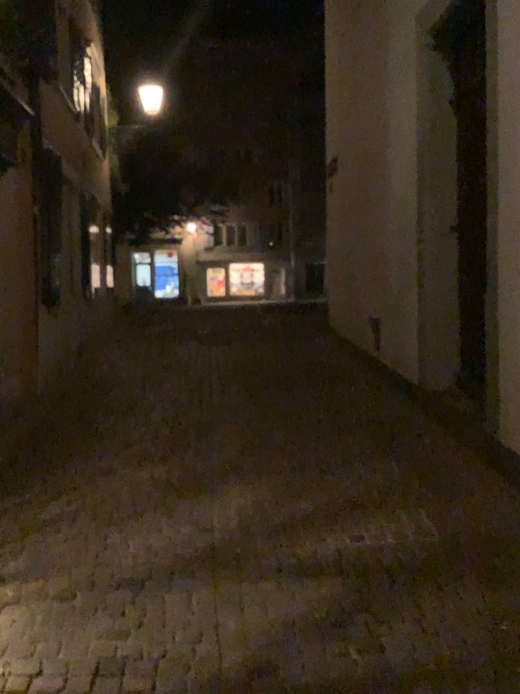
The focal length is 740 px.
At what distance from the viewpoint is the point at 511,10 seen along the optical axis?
392 centimetres

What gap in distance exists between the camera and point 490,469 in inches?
173

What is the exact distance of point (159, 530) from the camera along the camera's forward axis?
12.0ft

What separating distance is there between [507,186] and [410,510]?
1.89 metres

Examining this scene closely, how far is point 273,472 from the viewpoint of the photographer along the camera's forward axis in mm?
4530

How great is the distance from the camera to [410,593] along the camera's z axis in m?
3.00

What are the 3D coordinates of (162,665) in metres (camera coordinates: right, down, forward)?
(-0.33, 1.07, 2.55)

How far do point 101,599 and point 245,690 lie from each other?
0.80m

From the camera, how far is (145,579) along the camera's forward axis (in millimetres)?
3168

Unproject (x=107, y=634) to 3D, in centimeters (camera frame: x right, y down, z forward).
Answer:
(-55, 104, 273)

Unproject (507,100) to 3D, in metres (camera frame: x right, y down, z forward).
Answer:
(1.37, -1.36, 4.08)

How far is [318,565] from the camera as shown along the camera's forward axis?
3290 mm

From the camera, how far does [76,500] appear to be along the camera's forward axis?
13.3 ft

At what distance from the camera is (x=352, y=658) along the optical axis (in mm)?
2571
